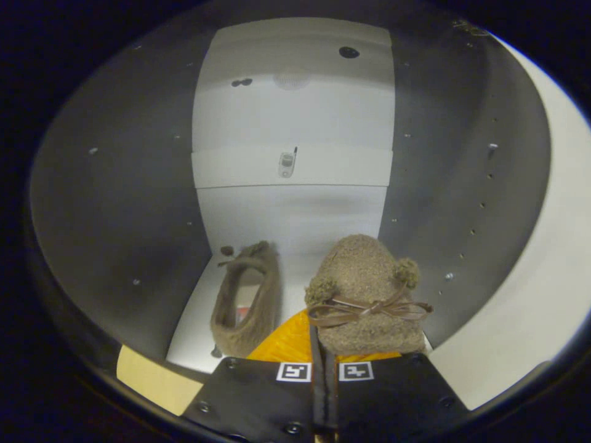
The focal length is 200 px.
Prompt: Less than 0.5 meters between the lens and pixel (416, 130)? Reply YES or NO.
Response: YES

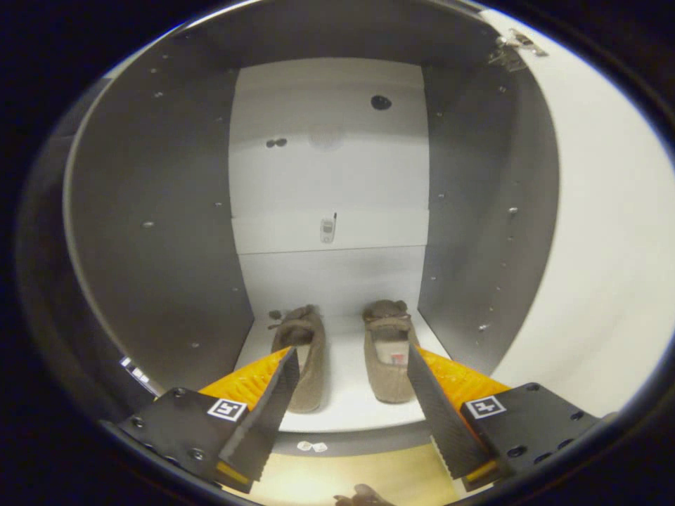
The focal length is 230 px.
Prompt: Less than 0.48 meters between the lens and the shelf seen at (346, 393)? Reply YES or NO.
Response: YES

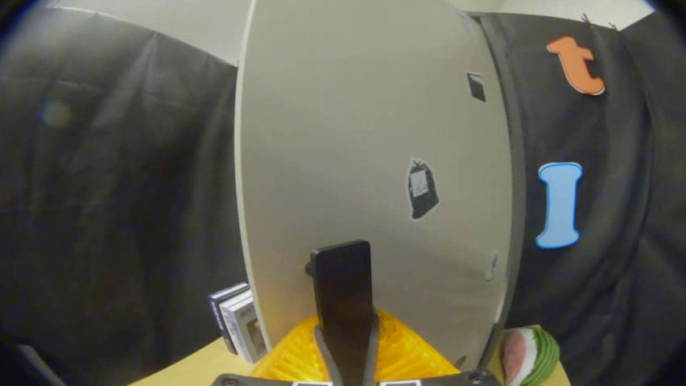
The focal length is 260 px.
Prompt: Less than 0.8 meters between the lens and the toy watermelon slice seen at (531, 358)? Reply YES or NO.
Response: YES

